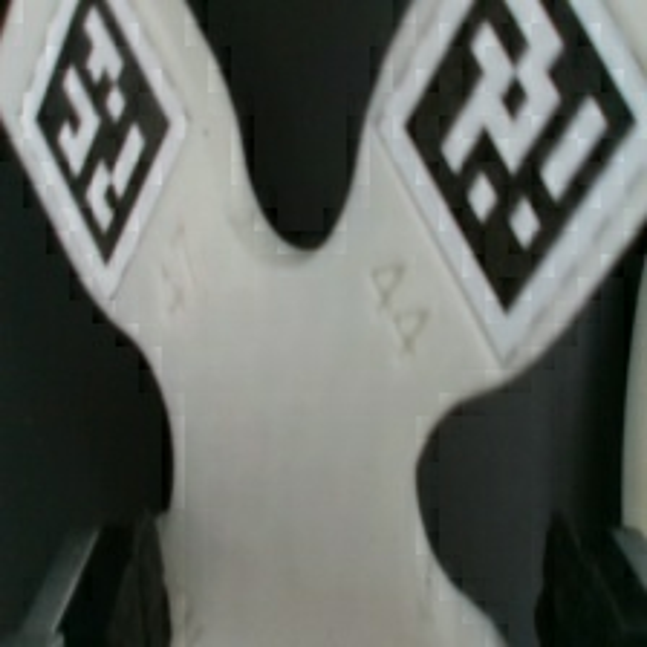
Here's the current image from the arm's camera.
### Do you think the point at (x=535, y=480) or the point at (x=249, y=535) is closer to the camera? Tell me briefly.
The point at (x=249, y=535).

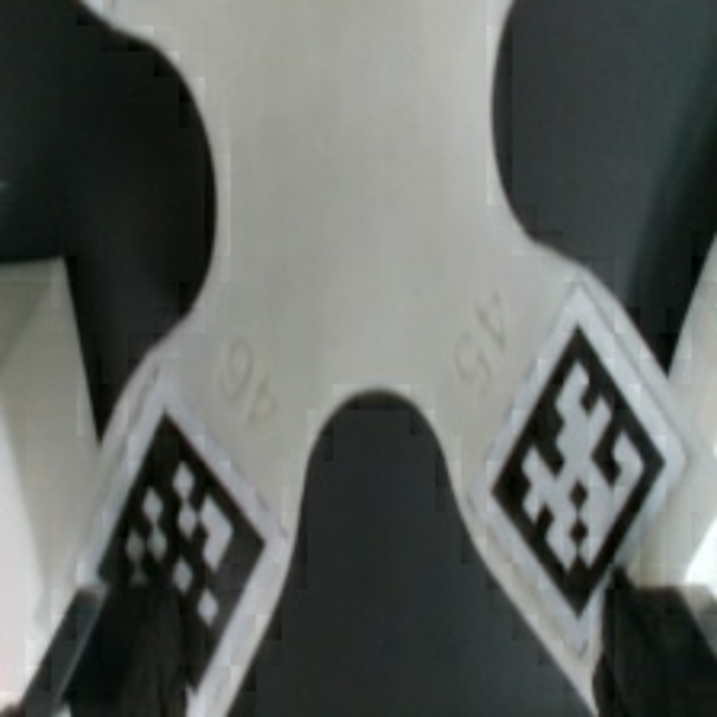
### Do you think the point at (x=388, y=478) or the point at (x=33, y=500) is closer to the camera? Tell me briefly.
The point at (x=33, y=500).

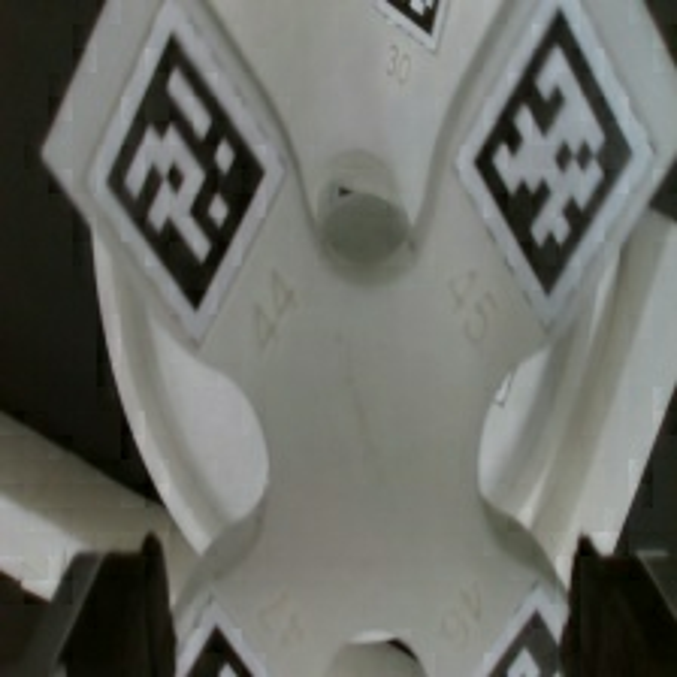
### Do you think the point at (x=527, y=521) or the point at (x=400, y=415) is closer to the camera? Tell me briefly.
The point at (x=400, y=415).

